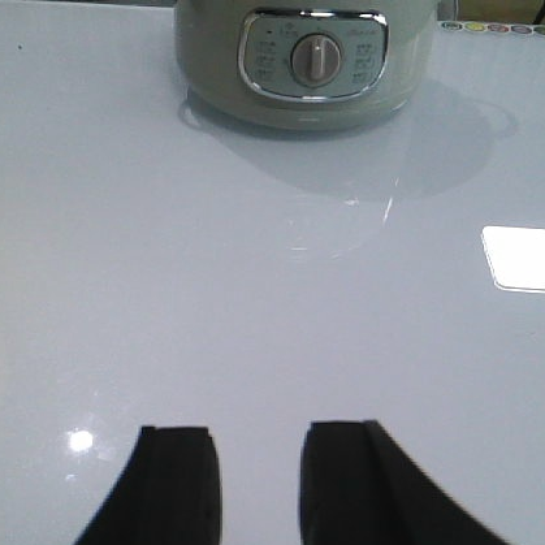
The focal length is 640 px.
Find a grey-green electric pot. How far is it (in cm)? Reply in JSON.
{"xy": [294, 64], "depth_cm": 51.8}
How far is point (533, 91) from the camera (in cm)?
67.9
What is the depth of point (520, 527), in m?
0.333
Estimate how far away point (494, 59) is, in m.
0.730
